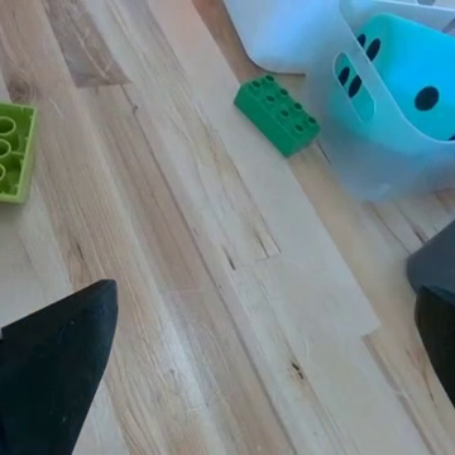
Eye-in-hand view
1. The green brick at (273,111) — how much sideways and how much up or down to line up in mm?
Right by 22 mm, then up by 29 mm.
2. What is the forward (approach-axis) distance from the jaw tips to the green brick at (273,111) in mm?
229 mm.
